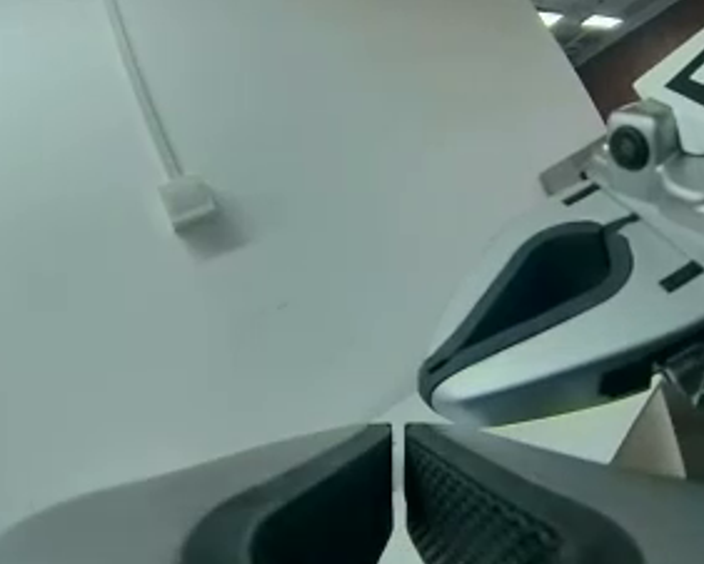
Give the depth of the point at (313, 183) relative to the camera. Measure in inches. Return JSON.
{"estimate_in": 33.9}

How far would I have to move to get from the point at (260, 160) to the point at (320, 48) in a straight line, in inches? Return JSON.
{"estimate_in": 16.3}

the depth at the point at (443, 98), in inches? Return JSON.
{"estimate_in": 43.7}

